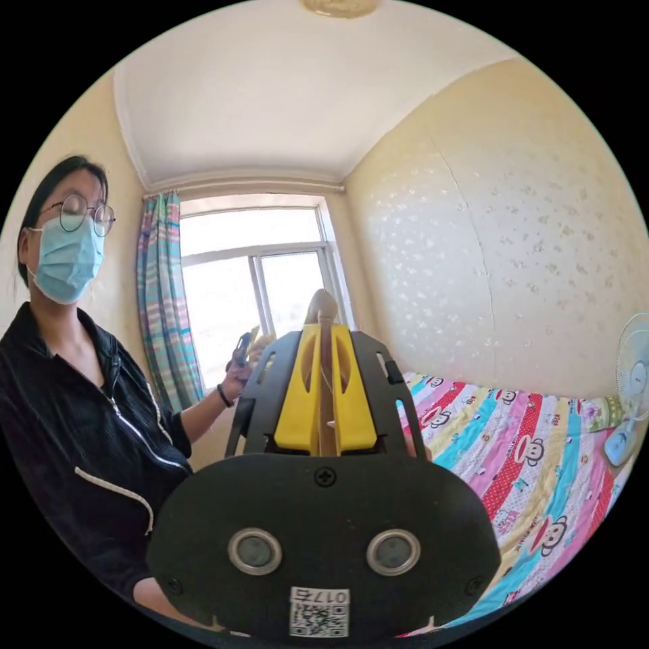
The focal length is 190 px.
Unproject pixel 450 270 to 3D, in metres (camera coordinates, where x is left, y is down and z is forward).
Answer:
(-0.925, -0.446, 1.168)

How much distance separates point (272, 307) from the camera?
1.85 meters

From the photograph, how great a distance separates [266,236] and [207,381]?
1.60m

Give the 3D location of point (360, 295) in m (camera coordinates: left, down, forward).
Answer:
(-0.386, -0.379, 2.006)

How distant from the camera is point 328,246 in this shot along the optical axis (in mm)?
2040

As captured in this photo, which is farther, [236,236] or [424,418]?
[236,236]

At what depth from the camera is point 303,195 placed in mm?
1780

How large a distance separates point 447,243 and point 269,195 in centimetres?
175.4

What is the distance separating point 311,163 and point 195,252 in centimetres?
154.2

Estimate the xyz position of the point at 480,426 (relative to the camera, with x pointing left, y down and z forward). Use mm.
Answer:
(-879, 540, 765)

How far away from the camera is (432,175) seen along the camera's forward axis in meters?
1.00

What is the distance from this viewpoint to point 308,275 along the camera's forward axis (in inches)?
79.70

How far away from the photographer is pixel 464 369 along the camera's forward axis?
1.22 m

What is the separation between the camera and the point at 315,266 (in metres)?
2.06

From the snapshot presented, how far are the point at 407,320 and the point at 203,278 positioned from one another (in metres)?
1.99

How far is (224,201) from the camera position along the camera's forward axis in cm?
149.3

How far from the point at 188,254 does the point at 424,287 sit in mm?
2232

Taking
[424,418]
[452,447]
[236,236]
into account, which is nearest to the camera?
[452,447]

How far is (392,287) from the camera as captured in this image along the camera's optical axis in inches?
68.37

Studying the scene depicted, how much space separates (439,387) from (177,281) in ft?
7.50

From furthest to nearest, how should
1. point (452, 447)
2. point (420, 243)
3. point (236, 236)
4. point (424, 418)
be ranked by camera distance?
point (236, 236) > point (420, 243) > point (424, 418) > point (452, 447)

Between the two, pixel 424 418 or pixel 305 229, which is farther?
pixel 305 229

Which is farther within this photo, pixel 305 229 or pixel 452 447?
pixel 305 229
